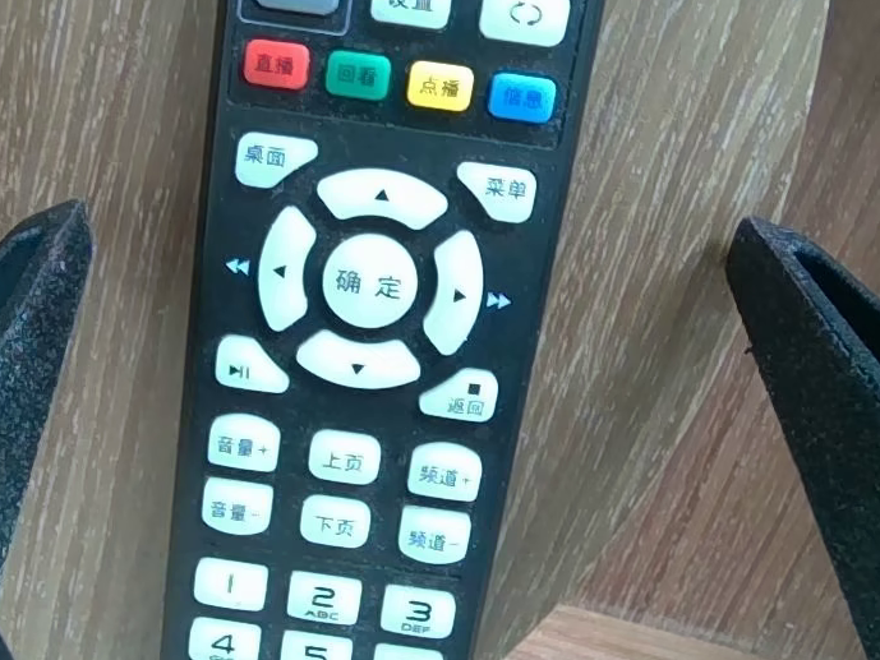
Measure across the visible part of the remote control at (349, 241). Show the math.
Physical span ≈ 4.9 cm
Endpoints: (200, 227), (551, 261)
Apparent span = sqrt((551 - 200)^2 + (261 - 227)^2) = 353 px
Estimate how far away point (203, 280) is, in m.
0.117
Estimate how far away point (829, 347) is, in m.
0.092
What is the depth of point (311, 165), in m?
0.112
